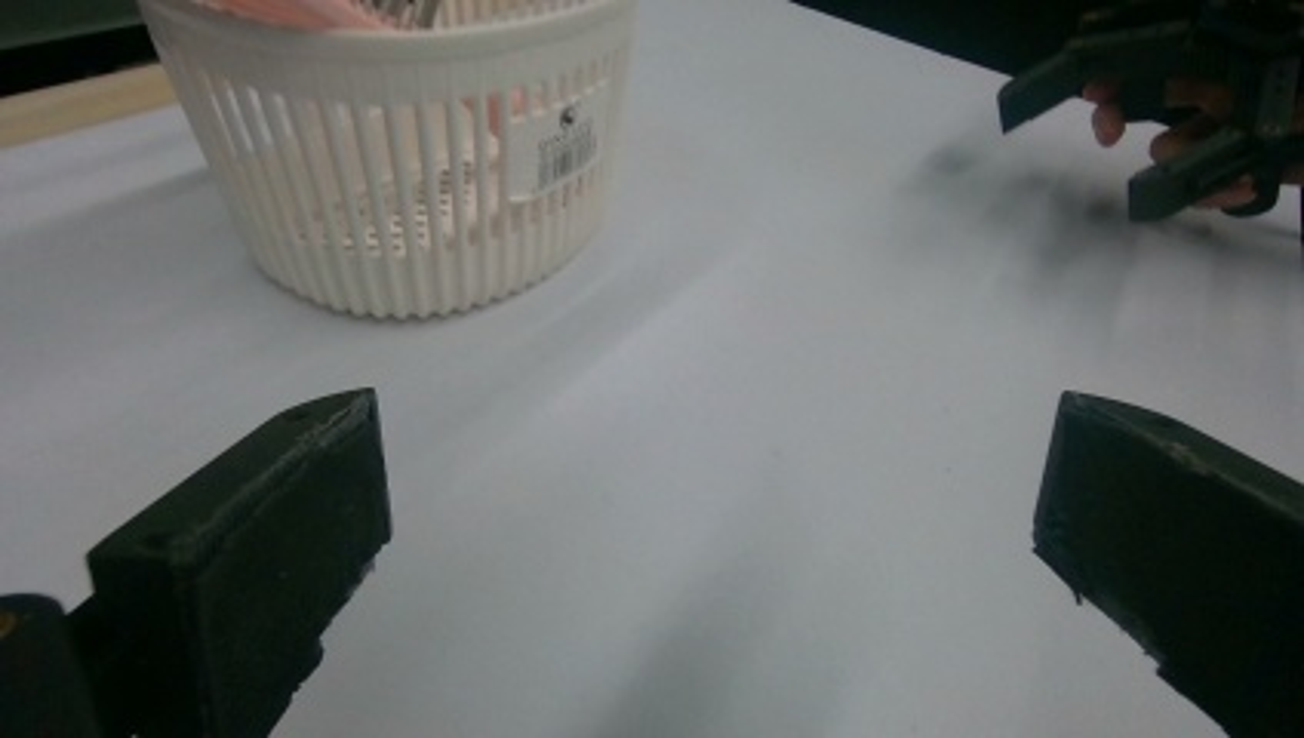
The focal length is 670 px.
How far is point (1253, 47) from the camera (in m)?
0.29
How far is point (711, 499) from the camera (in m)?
0.21
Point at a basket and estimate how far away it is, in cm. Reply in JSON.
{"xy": [392, 146], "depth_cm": 18.6}
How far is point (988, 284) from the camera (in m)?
0.31
